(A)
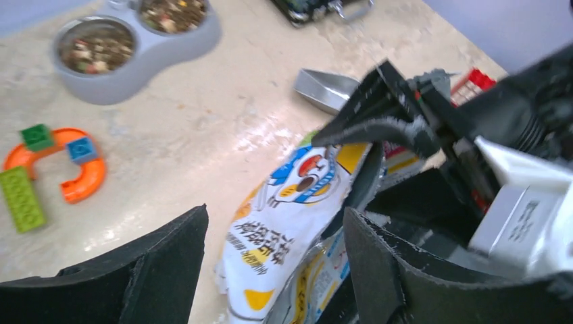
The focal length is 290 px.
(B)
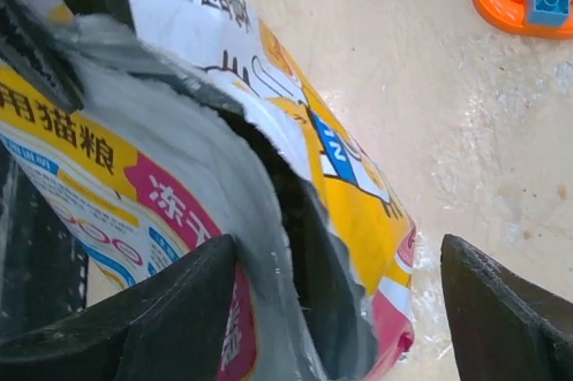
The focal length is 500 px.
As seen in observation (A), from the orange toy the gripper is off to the right.
